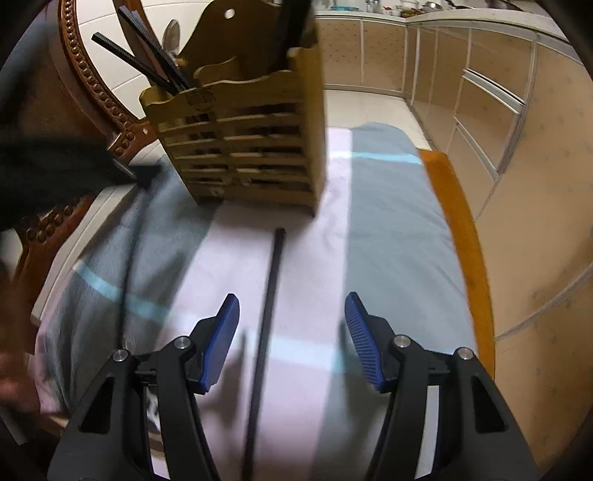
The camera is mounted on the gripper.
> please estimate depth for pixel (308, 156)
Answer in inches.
6.1in.
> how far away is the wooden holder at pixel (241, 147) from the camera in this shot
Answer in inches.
6.5in.
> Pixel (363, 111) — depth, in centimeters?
136.4cm.
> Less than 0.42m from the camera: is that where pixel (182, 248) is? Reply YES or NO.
YES.
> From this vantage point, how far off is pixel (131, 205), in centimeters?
24.3cm.
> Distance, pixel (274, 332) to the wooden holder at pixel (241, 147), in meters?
0.137m.
